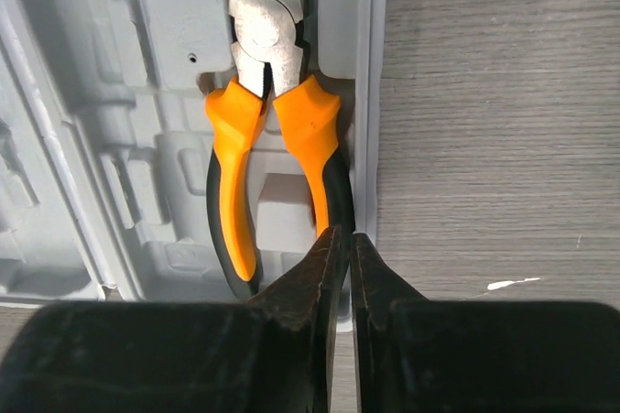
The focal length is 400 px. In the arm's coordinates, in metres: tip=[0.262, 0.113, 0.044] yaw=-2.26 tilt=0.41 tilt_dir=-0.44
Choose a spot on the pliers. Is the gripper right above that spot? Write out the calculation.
Pliers: pixel (270, 48)
Going straight down, the gripper lands at: (353, 198)
Offset right in the image ≈ -0.023 m
Offset up in the image ≈ 0.067 m
Image right, in the arm's axes = (cos(yaw), sin(yaw)) = (cos(-2.26), sin(-2.26)) = (-0.636, -0.772)
Image up, in the arm's axes = (-sin(yaw), cos(yaw)) = (0.772, -0.636)
Move = offset right × image right + offset up × image up = -0.023 × (-0.636, -0.772) + 0.067 × (0.772, -0.636) = (0.066, -0.025) m
Target = tip + move = (0.262, 0.113) + (0.066, -0.025) = (0.328, 0.088) m
Length of the move = √(0.066² + (-0.025)²) = 0.071 m
Lined up (within 0.02 m)? 0.071 ≥ 0.02, so no
